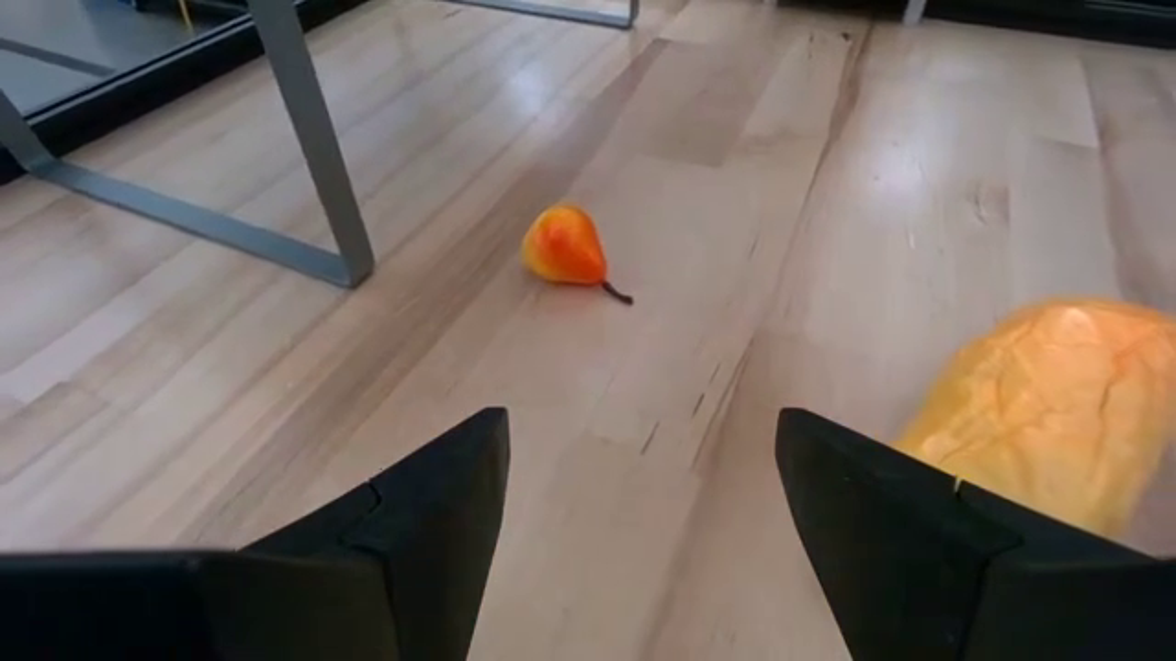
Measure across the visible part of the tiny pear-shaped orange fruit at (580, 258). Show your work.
True span ≈ 2.8 cm
Edge pixels: (573, 285), (593, 218)
Span in pixels = sqrt((593 - 573)^2 + (285 - 218)^2) = 70 px
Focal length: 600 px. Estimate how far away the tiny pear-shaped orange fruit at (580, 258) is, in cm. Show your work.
Depth = focal length * true span / span in pixels = 600 * 2.8 / 70 = 24.0 cm
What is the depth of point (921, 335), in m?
0.23
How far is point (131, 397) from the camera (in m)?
0.22
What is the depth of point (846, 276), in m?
0.26
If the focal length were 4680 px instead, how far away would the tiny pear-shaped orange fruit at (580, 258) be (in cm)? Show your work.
Depth = focal length * true span / span in pixels = 4680 * 2.8 / 70 = 187.2 cm
